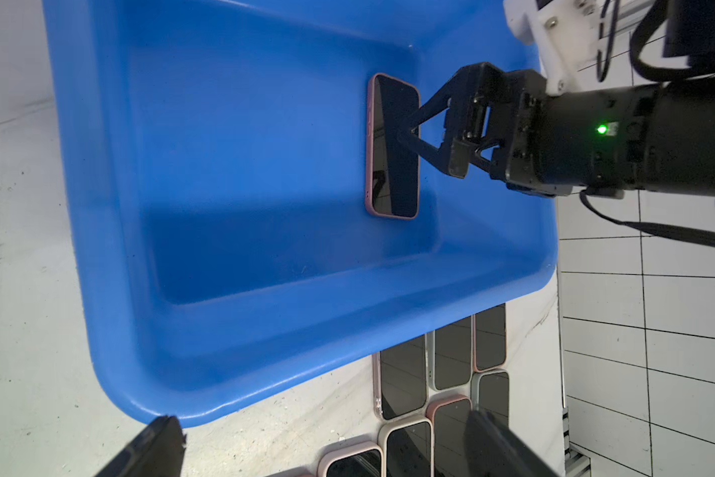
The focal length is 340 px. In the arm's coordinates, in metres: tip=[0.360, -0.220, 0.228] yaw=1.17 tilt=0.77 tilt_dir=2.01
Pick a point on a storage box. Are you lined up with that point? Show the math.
Storage box: pixel (87, 184)
Spot straight below the gripper: (170, 321)
Offset right in the picture ~ -0.056 m
Offset up in the picture ~ 0.074 m
Picture right, in the arm's axes = (cos(yaw), sin(yaw)) = (cos(1.17), sin(1.17)) = (0.390, 0.921)
Picture up, in the arm's axes = (-sin(yaw), cos(yaw)) = (-0.921, 0.390)
Move = offset right * picture right + offset up * picture up = -0.056 * (0.390, 0.921) + 0.074 * (-0.921, 0.390) = (-0.090, -0.023) m
Goal = tip + move = (0.360, -0.220) + (-0.090, -0.023) = (0.270, -0.243) m
Distance to move = sqrt((-0.090)**2 + (-0.023)**2) = 0.093 m
Lined up (within 0.02 m)? 0.093 >= 0.02, so no
